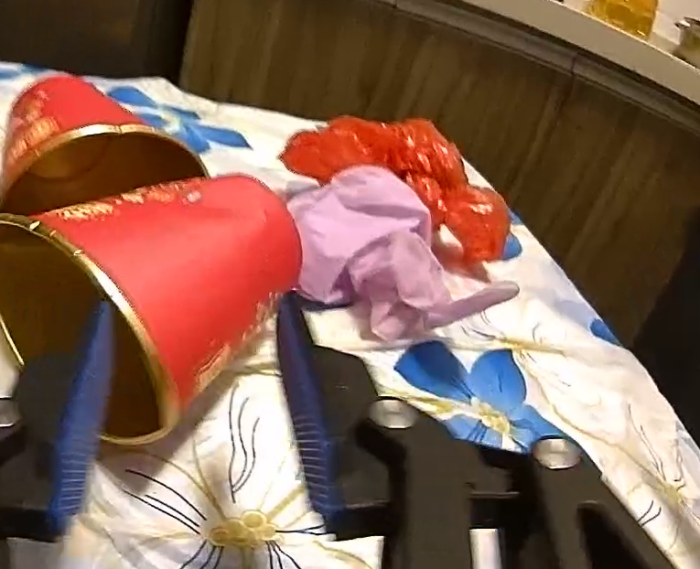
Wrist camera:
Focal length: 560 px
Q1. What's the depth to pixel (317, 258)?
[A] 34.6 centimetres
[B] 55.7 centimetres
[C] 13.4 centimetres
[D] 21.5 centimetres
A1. [D] 21.5 centimetres

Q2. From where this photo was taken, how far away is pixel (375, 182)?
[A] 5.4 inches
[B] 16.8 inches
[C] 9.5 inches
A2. [C] 9.5 inches

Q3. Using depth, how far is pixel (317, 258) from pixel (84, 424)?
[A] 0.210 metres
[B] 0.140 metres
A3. [B] 0.140 metres

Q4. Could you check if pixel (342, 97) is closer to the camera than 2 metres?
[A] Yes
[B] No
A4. [A] Yes

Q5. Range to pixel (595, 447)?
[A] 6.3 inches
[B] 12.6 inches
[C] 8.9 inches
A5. [C] 8.9 inches

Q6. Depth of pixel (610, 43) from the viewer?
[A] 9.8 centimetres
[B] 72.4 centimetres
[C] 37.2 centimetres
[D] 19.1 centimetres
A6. [B] 72.4 centimetres

